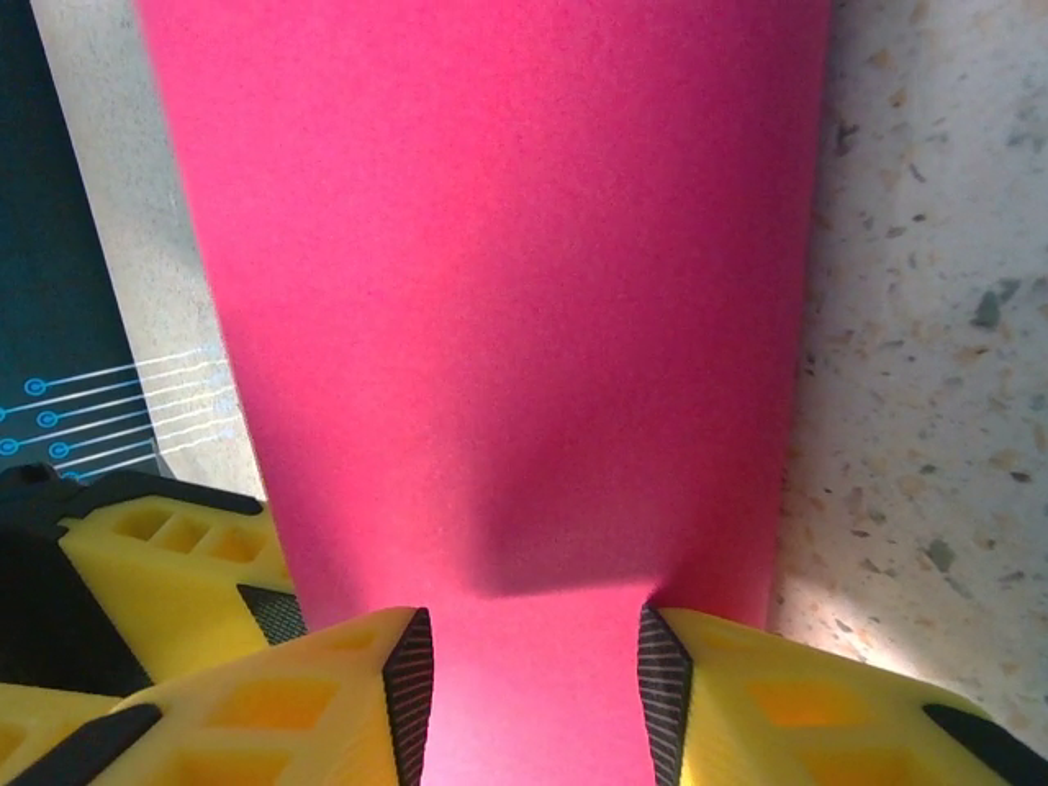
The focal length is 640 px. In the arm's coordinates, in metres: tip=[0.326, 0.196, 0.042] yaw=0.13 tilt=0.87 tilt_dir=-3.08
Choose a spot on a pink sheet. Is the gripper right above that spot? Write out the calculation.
Pink sheet: pixel (503, 230)
Going straight down, the gripper lands at: (581, 609)
Error right in the image: about -0.011 m
Error up in the image: about 0.057 m
Image right, in the arm's axes = (cos(yaw), sin(yaw)) = (cos(0.13), sin(0.13)) = (0.992, 0.130)
Image up, in the arm's axes = (-sin(yaw), cos(yaw)) = (-0.130, 0.992)
Move = error right * image right + error up * image up = -0.011 * (0.992, 0.130) + 0.057 * (-0.130, 0.992) = (-0.018, 0.055) m
Goal = tip + move = (0.326, 0.196) + (-0.018, 0.055) = (0.308, 0.251) m
Distance to move = sqrt((-0.018)^2 + 0.055^2) = 0.058 m
Lined up (within 0.02 m)? 0.058 >= 0.02, so no
